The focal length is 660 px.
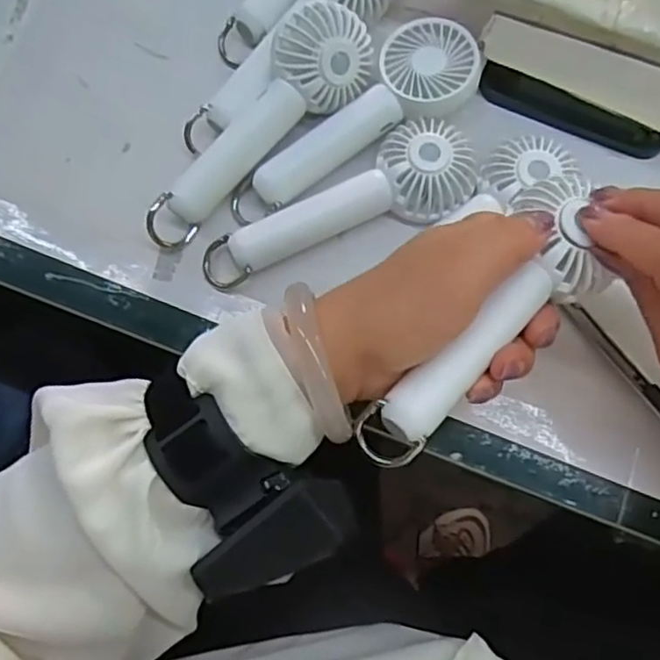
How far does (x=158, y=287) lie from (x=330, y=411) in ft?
0.537

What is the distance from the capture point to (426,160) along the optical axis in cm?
36.0

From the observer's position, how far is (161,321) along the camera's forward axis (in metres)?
0.380

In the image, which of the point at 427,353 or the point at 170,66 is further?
the point at 170,66

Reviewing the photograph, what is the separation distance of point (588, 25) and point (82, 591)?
14.96 inches

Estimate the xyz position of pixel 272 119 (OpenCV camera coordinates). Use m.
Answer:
(-0.032, -0.119, 0.375)

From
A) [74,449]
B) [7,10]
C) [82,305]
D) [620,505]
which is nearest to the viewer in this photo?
[74,449]

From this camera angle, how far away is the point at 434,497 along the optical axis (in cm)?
102.0

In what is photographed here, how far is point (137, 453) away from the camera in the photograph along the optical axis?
267 mm

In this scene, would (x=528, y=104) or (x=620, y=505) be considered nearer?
(x=620, y=505)

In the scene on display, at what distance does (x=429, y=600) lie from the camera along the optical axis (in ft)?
2.277

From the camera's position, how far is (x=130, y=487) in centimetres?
26.0

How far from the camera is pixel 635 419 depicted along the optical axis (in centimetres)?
35.6

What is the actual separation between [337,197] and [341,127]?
0.041m

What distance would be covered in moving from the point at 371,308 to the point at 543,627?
529 mm

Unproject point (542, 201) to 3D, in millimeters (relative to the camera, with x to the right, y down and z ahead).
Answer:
(96, -58, 293)

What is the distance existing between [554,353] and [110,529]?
0.249 m

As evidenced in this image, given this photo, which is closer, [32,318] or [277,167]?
[277,167]

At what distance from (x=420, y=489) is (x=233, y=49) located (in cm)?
76.3

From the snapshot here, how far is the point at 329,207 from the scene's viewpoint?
1.227 ft

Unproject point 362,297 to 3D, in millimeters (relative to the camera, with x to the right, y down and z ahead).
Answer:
(13, -13, 266)

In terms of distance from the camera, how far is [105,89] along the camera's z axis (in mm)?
414

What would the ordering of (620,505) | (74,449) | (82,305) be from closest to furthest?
1. (74,449)
2. (620,505)
3. (82,305)
